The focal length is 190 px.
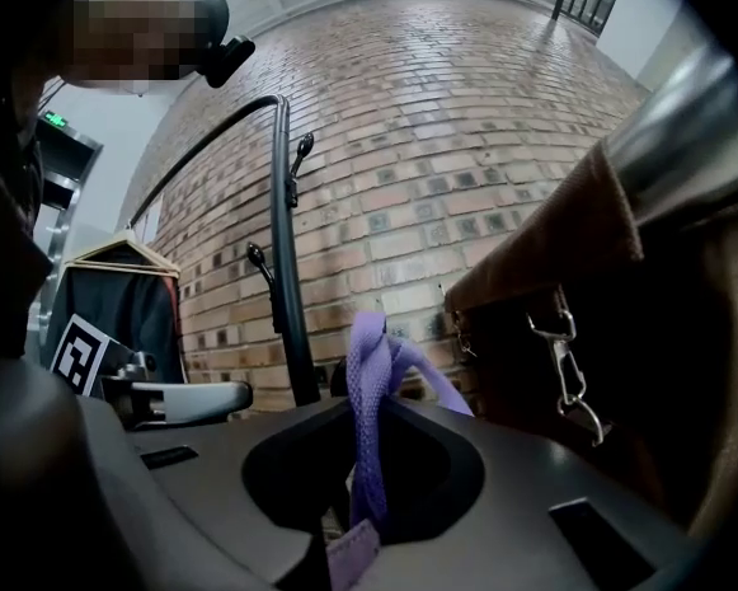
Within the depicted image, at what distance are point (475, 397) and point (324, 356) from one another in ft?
1.098

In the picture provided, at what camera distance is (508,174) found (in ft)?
1.215

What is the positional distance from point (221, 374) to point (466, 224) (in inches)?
30.42

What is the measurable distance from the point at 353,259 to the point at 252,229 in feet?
1.111

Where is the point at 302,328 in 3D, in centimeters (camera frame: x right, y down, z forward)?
(-6.3, 3.2, 17.8)

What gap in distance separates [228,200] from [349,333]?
62.9 cm

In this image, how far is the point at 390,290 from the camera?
399 mm

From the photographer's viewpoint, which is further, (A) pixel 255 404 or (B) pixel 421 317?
(A) pixel 255 404

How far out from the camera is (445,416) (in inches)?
2.91

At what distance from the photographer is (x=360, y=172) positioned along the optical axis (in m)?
0.446

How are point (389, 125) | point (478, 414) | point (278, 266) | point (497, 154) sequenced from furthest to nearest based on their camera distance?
point (389, 125) > point (497, 154) > point (478, 414) > point (278, 266)

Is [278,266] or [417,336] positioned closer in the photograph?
[278,266]

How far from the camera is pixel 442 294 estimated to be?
1.236 ft

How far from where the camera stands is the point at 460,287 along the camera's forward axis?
18.2 cm

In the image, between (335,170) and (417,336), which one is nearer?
(417,336)

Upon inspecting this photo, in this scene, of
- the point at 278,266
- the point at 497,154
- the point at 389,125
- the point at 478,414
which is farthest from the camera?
the point at 389,125

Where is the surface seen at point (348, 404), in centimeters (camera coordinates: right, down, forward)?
(-1.1, 5.8, 9.5)

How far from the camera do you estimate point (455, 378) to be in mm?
354

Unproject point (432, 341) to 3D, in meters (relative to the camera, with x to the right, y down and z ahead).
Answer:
(0.128, 0.093, 0.371)

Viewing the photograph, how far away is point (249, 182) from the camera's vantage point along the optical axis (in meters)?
0.530

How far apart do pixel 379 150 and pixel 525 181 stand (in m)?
0.390

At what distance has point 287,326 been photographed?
0.569 feet

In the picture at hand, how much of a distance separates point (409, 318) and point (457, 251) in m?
0.176
